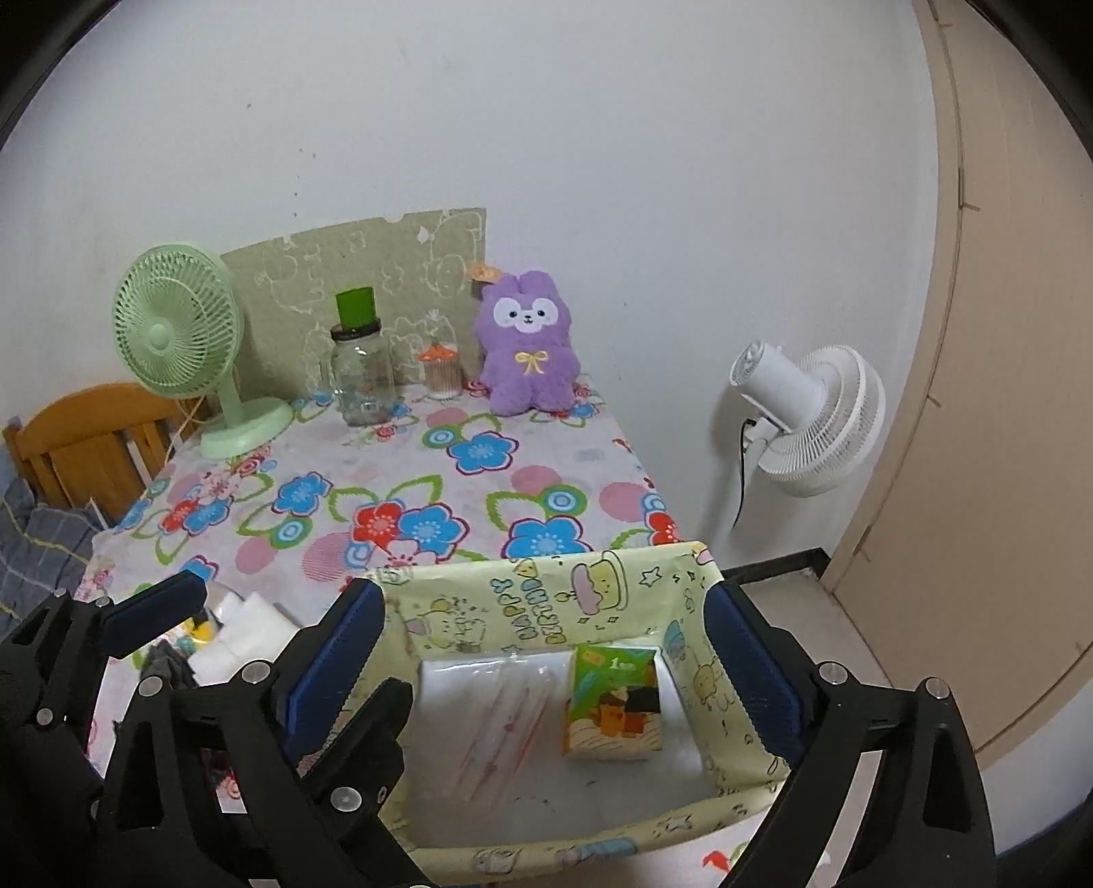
Robot gripper fingers open to 8 cm: is the purple plush narrow enough to fit between them? (Y/N) N.
Judging by the photo, is the white fan more to the left or more to the right than the purple plush? Right.
